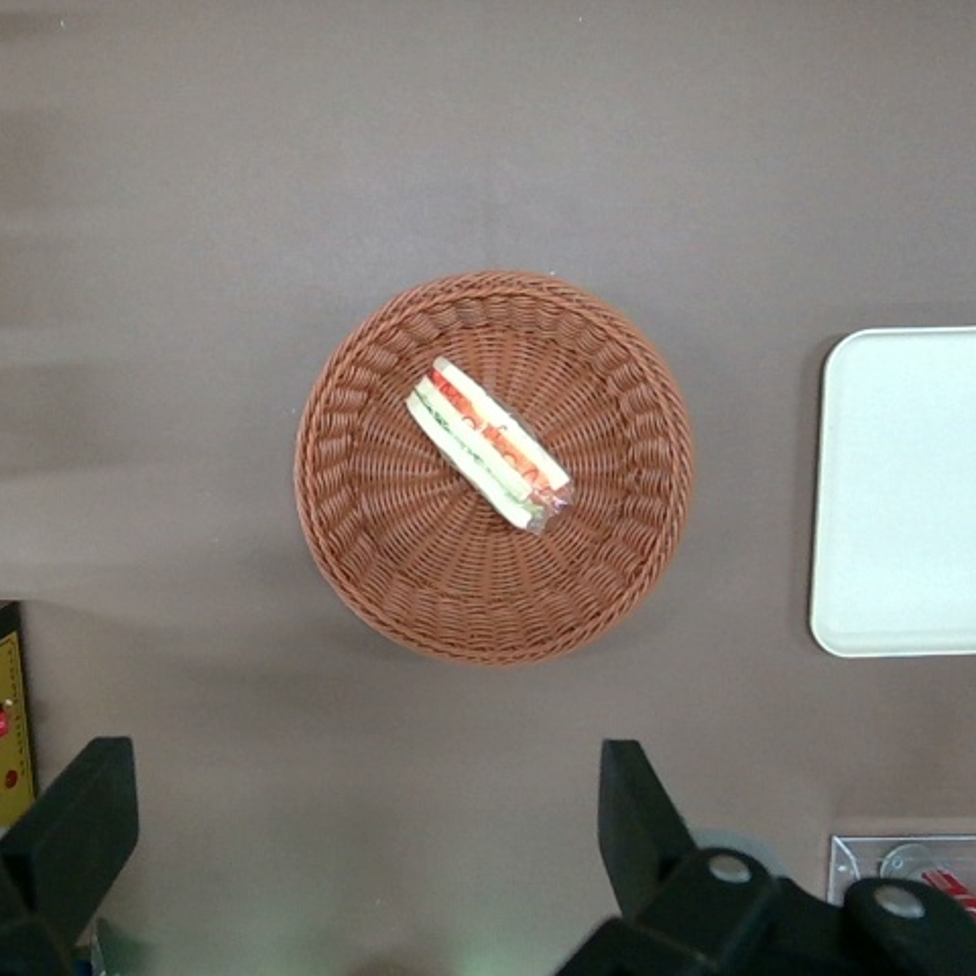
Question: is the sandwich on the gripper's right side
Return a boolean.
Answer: True

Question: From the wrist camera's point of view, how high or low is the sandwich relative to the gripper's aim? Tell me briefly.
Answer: Nudge it 1.0 inches up.

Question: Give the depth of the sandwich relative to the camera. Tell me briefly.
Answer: About 21.1 inches.

